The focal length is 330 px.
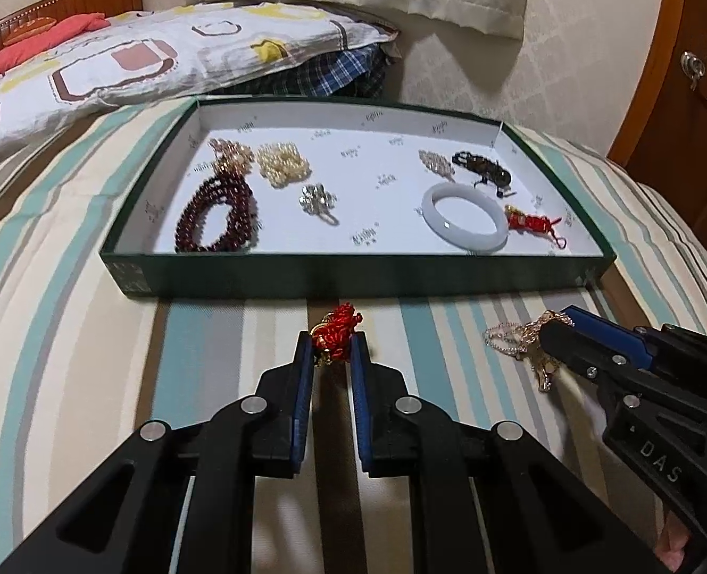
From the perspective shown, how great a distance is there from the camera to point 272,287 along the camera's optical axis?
161mm

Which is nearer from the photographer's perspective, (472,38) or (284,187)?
(284,187)

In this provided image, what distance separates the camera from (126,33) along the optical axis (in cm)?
55.8

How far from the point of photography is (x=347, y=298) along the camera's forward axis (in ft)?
0.581

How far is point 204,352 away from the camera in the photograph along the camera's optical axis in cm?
14.5

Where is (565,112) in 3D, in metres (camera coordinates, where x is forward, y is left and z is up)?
(0.660, -0.587, 0.454)

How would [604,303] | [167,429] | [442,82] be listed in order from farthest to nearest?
[442,82], [604,303], [167,429]

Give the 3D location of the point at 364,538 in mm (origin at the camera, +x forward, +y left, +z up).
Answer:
(104, -6, -102)

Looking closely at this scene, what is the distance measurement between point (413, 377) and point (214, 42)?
29.44 inches

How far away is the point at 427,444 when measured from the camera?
0.068m

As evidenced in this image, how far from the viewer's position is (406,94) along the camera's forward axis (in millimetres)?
927

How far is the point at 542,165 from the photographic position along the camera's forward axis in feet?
0.866

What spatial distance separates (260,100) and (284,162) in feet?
0.319

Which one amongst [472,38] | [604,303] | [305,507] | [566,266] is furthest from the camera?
[472,38]

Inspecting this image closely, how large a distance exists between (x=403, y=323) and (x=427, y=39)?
37.97 inches

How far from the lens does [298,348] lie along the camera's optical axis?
4.28 inches

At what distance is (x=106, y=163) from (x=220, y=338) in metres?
0.231

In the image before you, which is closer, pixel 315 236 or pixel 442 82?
pixel 315 236

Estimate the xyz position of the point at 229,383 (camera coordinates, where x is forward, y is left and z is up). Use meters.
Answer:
(0.138, 0.056, -0.045)

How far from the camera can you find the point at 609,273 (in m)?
0.229

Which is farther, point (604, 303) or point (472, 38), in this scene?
point (472, 38)

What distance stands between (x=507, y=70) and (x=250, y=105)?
78.8 centimetres

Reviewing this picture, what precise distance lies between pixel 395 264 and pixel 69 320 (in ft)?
0.613
